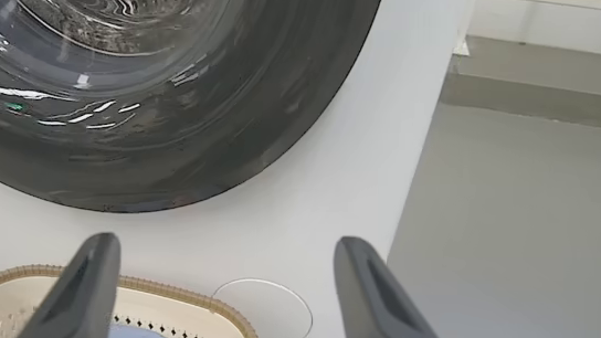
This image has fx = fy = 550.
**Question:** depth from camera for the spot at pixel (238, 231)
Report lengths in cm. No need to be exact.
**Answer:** Roughly 49 centimeters.

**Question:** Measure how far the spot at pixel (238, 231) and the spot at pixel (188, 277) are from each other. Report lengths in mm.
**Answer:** Roughly 87 millimeters.

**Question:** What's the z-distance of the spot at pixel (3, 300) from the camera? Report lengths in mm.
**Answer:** Roughly 472 millimeters.

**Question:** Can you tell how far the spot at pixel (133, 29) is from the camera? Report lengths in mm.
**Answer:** Roughly 441 millimeters.

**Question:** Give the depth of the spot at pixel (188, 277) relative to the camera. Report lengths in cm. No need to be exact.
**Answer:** Roughly 53 centimeters.

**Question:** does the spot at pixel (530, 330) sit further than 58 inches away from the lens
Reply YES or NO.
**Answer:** NO.

